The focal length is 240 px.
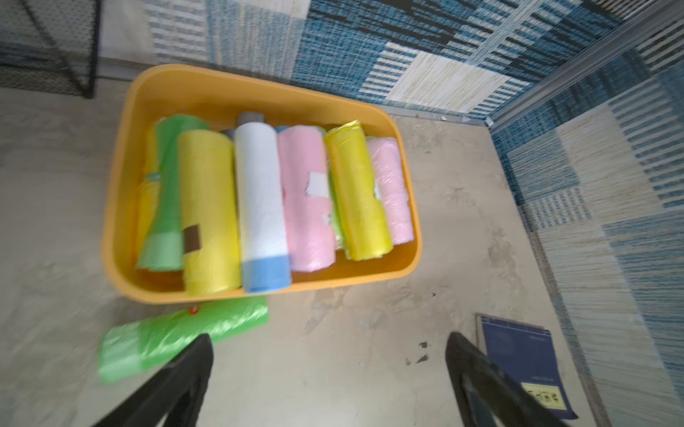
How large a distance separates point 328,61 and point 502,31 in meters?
0.30

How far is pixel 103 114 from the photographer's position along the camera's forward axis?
0.30 m

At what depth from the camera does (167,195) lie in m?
0.22

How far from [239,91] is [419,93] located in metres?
0.38

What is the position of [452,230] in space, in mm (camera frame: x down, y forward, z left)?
(41, 461, -236)

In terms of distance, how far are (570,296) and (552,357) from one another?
0.16m

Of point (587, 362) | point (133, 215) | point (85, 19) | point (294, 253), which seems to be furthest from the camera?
point (587, 362)

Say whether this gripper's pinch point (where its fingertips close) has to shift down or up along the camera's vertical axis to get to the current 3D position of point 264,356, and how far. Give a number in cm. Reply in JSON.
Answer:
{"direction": "down", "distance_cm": 11.3}

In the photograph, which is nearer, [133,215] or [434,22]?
[133,215]

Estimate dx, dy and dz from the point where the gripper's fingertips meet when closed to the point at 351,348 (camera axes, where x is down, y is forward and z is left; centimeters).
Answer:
(12.7, 22.3, -2.8)

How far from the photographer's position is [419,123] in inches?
20.44

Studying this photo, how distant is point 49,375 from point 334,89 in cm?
50.3

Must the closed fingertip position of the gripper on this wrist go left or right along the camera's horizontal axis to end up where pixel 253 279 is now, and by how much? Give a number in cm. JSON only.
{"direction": "left", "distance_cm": 6.4}

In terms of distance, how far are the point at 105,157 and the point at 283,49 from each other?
27.2 centimetres

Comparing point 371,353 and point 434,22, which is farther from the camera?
point 434,22

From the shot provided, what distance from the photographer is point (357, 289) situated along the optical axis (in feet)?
1.13

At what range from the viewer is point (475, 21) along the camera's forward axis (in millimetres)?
382

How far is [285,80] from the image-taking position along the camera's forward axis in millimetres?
417

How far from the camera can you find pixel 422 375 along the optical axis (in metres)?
0.35

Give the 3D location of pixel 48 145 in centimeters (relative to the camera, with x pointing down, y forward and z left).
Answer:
(-6.5, 26.7, 31.6)

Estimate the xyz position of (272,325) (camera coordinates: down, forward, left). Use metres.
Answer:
(0.134, 0.290, 0.071)

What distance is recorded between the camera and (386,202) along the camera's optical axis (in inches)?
12.02

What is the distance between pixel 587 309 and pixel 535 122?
397 millimetres

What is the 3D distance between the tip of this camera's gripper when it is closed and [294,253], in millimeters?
134

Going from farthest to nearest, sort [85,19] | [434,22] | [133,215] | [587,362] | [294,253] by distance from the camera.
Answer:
[587,362]
[434,22]
[85,19]
[133,215]
[294,253]

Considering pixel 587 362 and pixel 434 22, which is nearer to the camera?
pixel 434 22

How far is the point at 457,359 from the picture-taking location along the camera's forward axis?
3.45 inches
